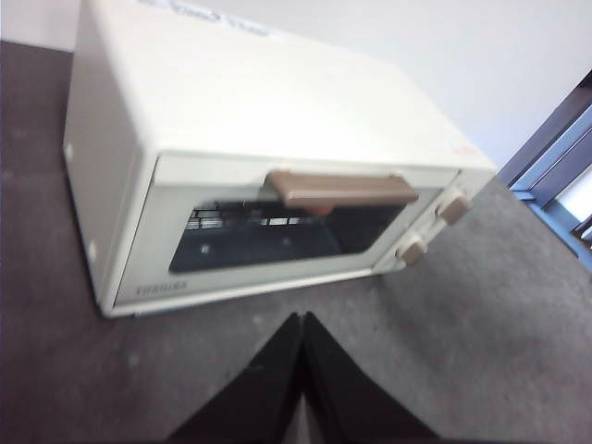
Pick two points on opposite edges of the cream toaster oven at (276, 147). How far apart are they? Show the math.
Real size ≈ 26.6 cm
Edge pixels: (256, 23), (300, 285)
Apparent size = sqrt((300 - 256)^2 + (285 - 23)^2) = 266 px
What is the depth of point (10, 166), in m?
0.424
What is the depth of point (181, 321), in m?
0.388
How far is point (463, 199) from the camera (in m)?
0.434
